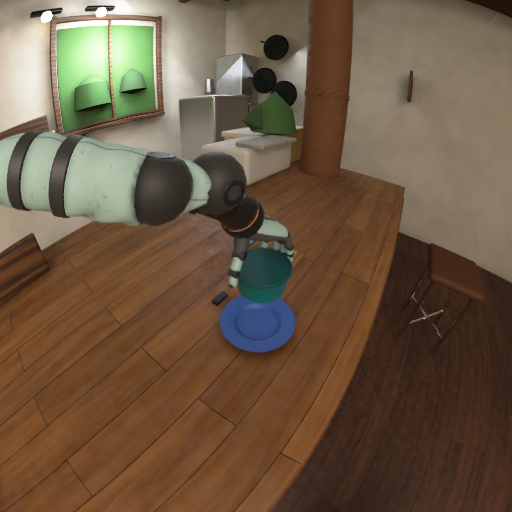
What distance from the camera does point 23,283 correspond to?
62.6 cm

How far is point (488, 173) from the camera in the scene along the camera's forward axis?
5.810 ft

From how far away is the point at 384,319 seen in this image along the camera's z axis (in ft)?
5.702

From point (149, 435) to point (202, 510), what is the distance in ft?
0.598

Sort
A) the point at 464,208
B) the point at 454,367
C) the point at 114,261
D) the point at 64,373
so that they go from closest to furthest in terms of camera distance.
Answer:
the point at 64,373 < the point at 114,261 < the point at 454,367 < the point at 464,208

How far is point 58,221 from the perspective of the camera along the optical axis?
201.4 centimetres

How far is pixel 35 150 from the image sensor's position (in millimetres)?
130

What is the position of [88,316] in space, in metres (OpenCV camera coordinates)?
(-0.494, 0.178, 0.578)

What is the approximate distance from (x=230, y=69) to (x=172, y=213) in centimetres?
351.8

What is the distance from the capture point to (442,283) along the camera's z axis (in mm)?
1134

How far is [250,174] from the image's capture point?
4.326 ft

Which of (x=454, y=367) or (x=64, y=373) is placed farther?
(x=454, y=367)

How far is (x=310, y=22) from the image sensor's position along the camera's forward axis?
0.998 meters

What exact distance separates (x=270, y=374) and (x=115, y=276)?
594mm

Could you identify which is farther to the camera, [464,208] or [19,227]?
[464,208]

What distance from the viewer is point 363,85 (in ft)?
7.222

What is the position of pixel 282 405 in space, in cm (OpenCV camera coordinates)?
(5.4, 30.5, 42.6)

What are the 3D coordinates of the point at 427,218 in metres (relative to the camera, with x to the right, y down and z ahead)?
(2.220, -0.485, 2.555)

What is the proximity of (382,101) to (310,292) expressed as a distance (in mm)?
2793

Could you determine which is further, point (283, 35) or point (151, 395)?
point (283, 35)

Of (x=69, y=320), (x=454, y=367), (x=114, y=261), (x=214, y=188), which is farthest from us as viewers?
(x=454, y=367)

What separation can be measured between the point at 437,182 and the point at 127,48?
3.983m

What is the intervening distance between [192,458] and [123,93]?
3.135 meters
